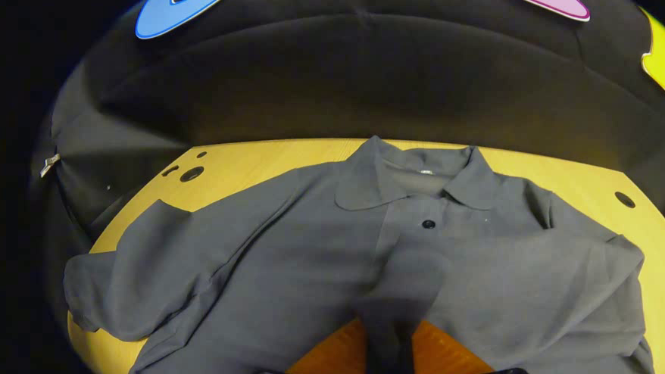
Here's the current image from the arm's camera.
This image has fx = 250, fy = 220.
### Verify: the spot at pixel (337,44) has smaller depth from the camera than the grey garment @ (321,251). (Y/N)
N

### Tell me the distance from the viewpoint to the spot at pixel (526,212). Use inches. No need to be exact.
9 in

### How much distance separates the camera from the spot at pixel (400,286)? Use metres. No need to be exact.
0.17 m

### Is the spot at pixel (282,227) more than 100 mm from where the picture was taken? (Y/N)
Y

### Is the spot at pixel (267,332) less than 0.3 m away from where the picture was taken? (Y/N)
Y

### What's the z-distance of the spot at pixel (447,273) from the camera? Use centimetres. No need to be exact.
17 cm

